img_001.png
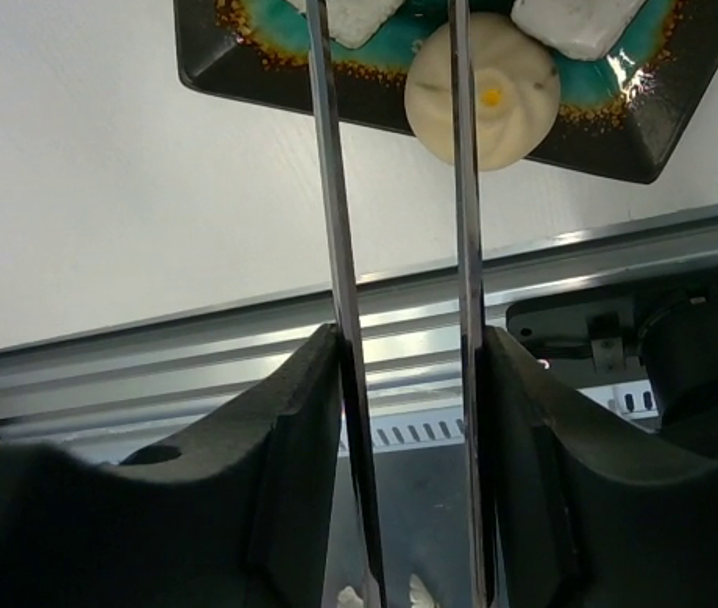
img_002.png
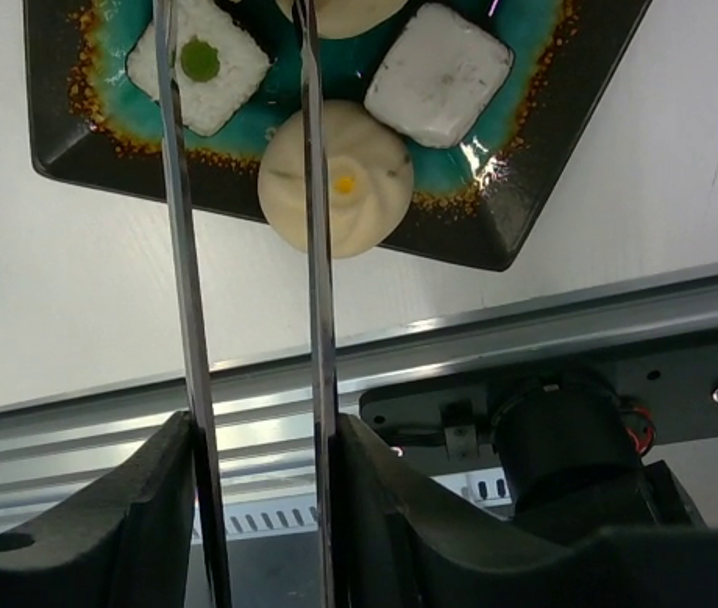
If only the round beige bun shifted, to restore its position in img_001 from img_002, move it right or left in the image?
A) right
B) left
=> A)
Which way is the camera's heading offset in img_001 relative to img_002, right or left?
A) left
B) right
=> A)
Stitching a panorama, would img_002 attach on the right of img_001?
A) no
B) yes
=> B)
